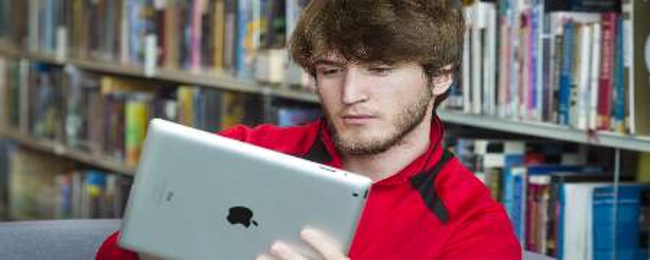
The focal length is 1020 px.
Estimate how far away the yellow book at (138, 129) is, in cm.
323.2
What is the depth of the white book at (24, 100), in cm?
391.6
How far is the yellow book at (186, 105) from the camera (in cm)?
291.2
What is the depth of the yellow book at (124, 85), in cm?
338.5
